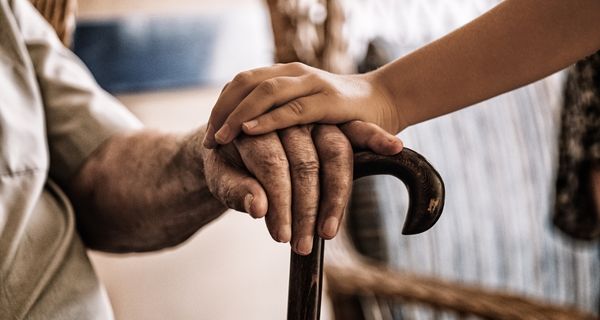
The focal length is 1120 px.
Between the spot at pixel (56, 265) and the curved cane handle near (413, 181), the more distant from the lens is the spot at pixel (56, 265).
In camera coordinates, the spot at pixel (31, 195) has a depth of 876 millimetres.
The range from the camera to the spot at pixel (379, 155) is 709 millimetres.
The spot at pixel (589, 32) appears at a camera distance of 814 millimetres.
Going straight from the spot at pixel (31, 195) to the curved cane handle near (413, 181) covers 337 millimetres.
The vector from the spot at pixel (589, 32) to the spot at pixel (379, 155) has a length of 211 millimetres.
